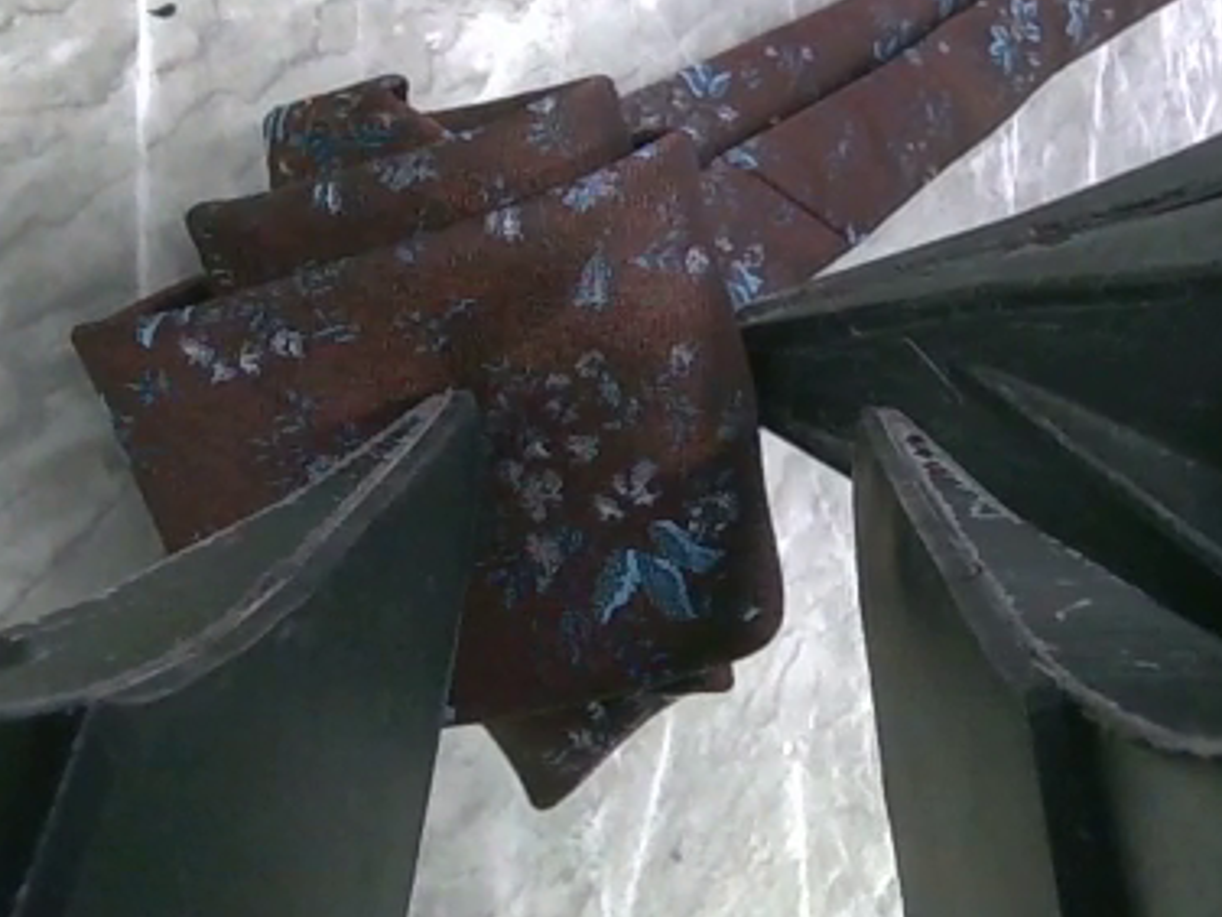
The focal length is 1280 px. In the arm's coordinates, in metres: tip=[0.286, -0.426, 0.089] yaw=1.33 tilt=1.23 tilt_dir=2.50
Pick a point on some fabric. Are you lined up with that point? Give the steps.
Fabric: at (547, 255)
Spot straight below the gripper: (663, 432)
Offset right in the image ≈ -0.013 m
Offset up in the image ≈ 0.020 m
Image right, in the arm's axes = (cos(yaw), sin(yaw)) = (cos(1.33), sin(1.33)) = (0.238, 0.971)
Image up, in the arm's axes = (-sin(yaw), cos(yaw)) = (-0.971, 0.238)
Move = offset right · image right + offset up · image up = -0.013 · (0.238, 0.971) + 0.020 · (-0.971, 0.238) = (-0.023, -0.008) m
Goal = tip + move = (0.286, -0.426) + (-0.023, -0.008) = (0.263, -0.434) m
Length of the move = √((-0.023)² + (-0.008)²) = 0.024 m
Lined up (within 0.02 m)? 0.024 ≥ 0.02, so no
